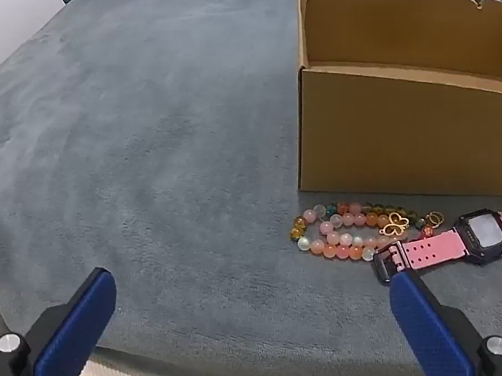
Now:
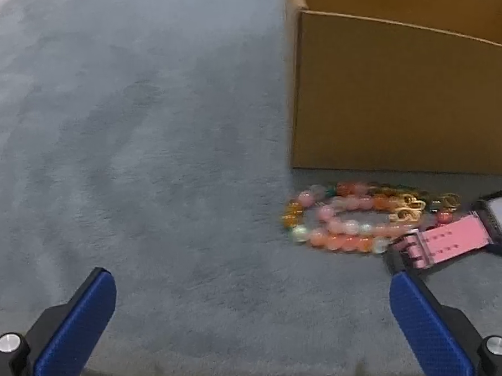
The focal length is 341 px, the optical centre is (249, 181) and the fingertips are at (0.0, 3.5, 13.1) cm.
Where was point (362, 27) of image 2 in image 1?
[354, 81]
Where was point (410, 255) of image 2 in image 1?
[393, 262]
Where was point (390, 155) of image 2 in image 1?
[382, 180]
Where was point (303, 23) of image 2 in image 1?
[303, 79]
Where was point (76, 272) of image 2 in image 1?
[120, 272]
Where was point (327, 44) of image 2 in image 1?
[325, 94]
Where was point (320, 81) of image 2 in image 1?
[321, 125]
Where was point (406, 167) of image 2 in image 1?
[399, 190]
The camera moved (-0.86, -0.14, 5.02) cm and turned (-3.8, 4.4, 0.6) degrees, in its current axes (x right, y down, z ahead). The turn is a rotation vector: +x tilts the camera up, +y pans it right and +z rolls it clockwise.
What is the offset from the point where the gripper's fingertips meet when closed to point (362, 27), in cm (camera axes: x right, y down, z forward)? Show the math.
In image 1: (354, 81)
Lens distortion: too large to triangulate
Depth by eye: about 14.1 cm
Right of the camera: about 5.3 cm
Down from the camera: about -7.1 cm
From the fingertips = (right, down, depth) - fingertips = (5.3, -7.1, 14.1) - (0.0, 3.5, 13.1) = (5.3, -10.6, 1.0) cm
If I closed now, would that point be between the fingertips? no
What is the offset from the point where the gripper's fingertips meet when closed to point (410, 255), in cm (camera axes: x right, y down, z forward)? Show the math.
In image 1: (393, 262)
Lens distortion: large, but it has little effect on this depth
Without the rotation = (393, 262) rotated by (3.8, -4.4, -0.6) degrees = (362, 235)
Shift in x = 362 - 410 = -48 px
Pixels from centre = 362 - 249 = 113 px
Depth = (focal length * move right - pixels from centre * move ahead) / shift = (341 * (-0.86) - 113 * 5.02) / (-48) = (-293.26 - 567.26) / (-48) = -860.52 / (-48) = 17.9 cm
Right of the camera: about 9.4 cm
Down from the camera: about 4.3 cm
From the fingertips = (right, down, depth) - fingertips = (9.4, 4.3, 17.9) - (0.0, 3.5, 13.1) = (9.4, 0.8, 4.8) cm
If I closed now, would that point be between the fingertips? no
